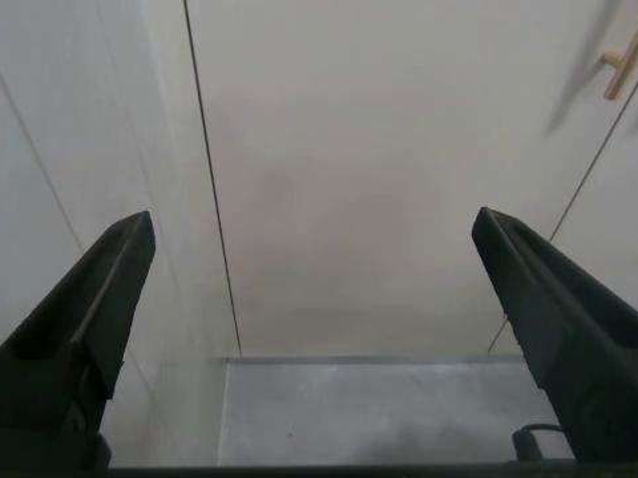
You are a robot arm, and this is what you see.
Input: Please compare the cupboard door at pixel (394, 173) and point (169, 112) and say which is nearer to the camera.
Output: Point (169, 112)
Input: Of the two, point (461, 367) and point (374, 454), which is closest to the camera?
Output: Point (374, 454)
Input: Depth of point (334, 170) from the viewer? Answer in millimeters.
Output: ~468 mm
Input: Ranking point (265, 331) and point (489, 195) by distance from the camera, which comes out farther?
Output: Point (265, 331)
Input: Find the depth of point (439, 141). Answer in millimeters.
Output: ~455 mm
